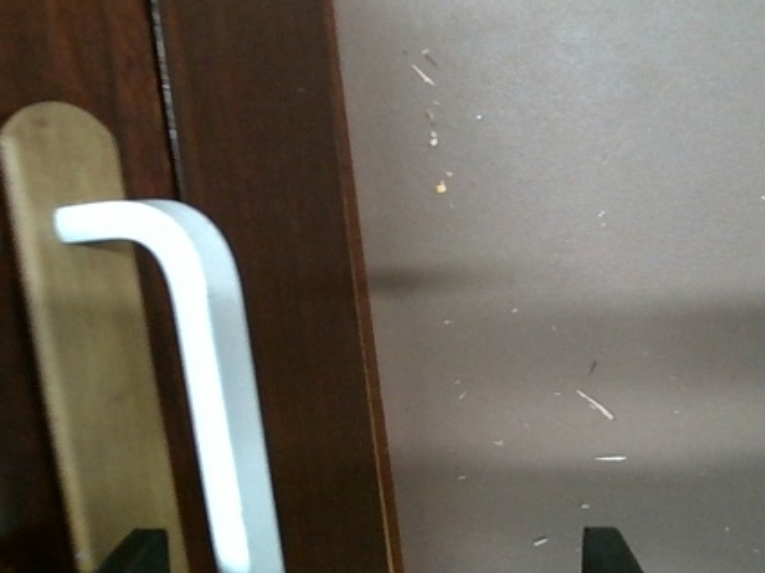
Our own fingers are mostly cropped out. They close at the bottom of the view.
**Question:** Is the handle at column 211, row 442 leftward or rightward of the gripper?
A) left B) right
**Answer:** A

